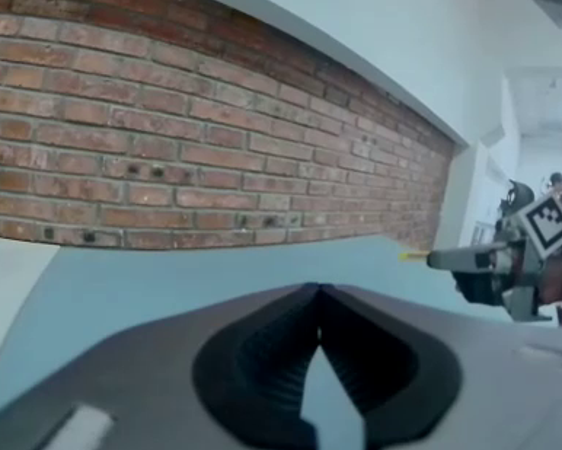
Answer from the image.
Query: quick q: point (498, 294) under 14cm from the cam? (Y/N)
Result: N
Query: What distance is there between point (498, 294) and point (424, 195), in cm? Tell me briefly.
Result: 120.1cm
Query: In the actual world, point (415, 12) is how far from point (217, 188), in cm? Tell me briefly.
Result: Looks like 104.3cm.
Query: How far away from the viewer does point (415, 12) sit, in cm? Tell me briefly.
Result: 53.4cm from the camera.
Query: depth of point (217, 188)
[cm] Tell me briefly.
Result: Estimated at 59.1cm.
